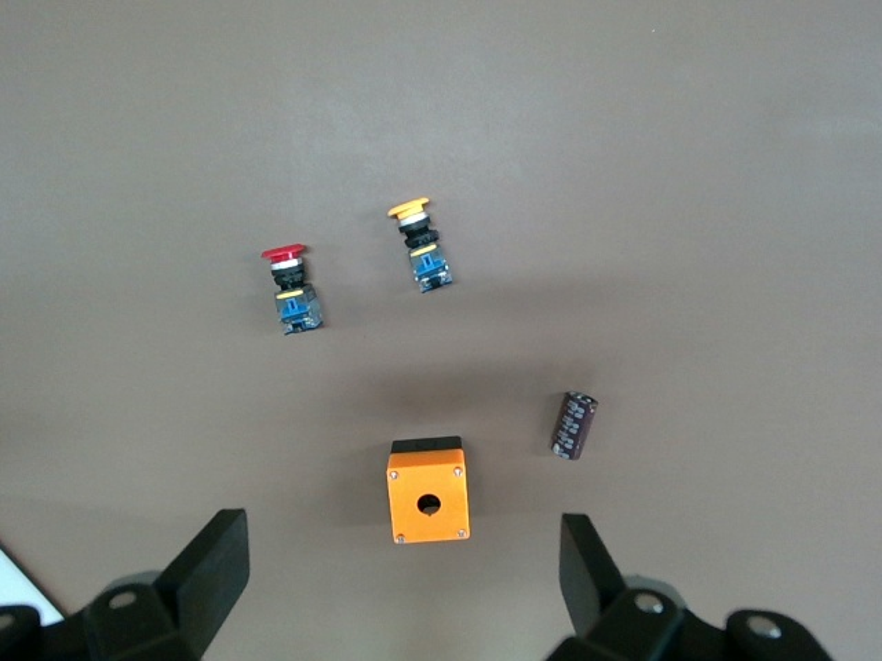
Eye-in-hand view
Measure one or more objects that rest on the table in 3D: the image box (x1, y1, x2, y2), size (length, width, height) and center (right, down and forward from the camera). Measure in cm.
- orange control box: [386, 437, 470, 544], [8.0, 7.2, 6.1], [-1.1, 15.2, 52.2] cm
- black cylindrical capacitor: [551, 391, 598, 460], [6.3, 2.8, 2.8], [12.9, 9.2, 52.7] cm

